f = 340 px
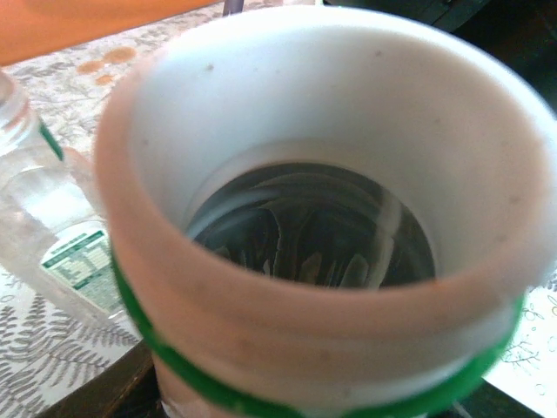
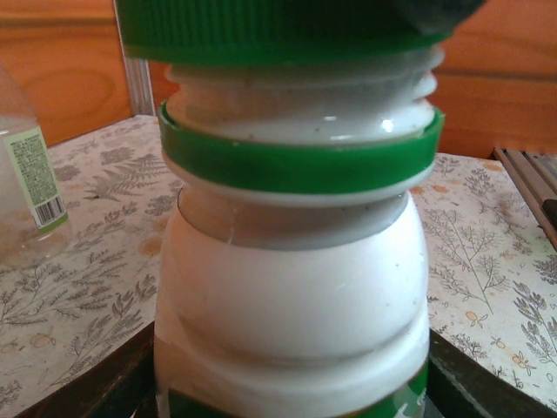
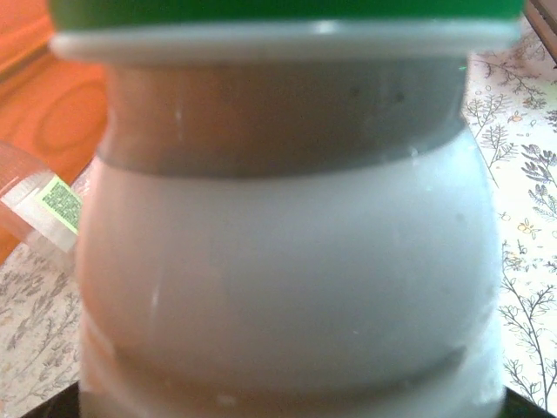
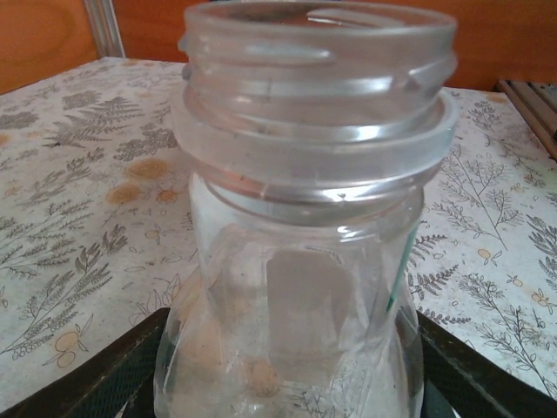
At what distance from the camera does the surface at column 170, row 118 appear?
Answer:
415 mm
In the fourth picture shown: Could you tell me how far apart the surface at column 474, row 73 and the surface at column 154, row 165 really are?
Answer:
526 mm
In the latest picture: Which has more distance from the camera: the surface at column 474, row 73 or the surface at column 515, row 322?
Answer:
the surface at column 474, row 73
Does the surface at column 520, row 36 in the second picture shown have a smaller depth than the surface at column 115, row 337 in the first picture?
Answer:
no
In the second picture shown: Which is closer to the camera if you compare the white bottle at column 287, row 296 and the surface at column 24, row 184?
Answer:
the white bottle at column 287, row 296
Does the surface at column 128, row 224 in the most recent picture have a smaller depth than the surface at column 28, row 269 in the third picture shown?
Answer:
yes
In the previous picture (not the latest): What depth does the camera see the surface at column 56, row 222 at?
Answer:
322 mm
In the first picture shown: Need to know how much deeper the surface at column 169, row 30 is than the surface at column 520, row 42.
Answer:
361 mm
